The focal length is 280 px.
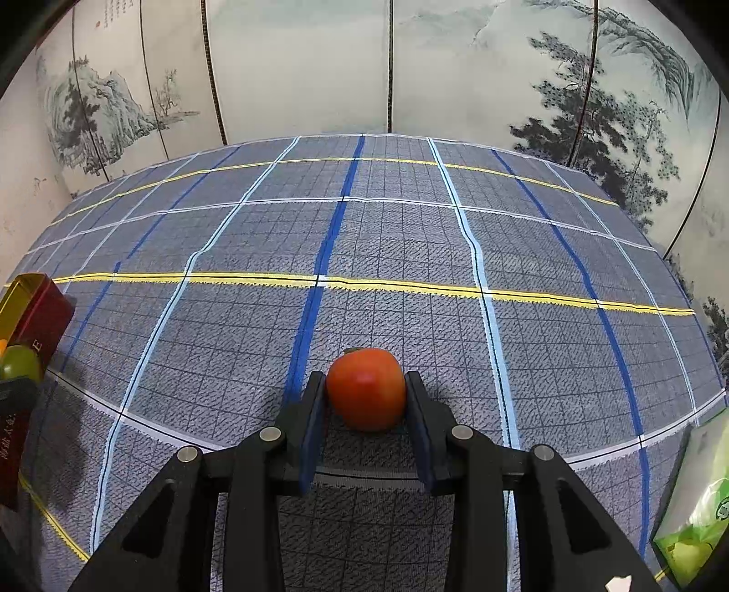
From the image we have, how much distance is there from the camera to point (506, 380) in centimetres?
12.7

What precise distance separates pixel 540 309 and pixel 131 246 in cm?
36.9

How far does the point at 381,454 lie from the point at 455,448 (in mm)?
46

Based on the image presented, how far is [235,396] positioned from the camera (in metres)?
0.124

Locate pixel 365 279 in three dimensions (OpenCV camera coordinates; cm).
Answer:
(0.2, -1.8, 17.2)

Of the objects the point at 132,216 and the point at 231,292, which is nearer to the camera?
the point at 231,292

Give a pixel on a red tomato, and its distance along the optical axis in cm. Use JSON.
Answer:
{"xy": [365, 387], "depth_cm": 9.9}

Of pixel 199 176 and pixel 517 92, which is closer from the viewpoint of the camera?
pixel 199 176

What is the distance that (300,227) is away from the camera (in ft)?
0.697

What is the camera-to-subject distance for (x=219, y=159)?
35.3 centimetres

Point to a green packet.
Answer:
(697, 509)

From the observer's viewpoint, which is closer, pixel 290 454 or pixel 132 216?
pixel 290 454

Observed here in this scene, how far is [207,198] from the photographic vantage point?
262 millimetres

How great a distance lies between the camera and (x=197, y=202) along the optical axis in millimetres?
258

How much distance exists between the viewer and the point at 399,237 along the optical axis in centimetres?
20.0

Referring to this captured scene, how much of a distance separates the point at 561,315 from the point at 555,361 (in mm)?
39

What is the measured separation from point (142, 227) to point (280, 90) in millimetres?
586

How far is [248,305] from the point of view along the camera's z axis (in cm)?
16.1

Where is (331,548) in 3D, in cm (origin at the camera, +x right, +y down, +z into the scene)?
(-1.2, 9.4, 8.0)
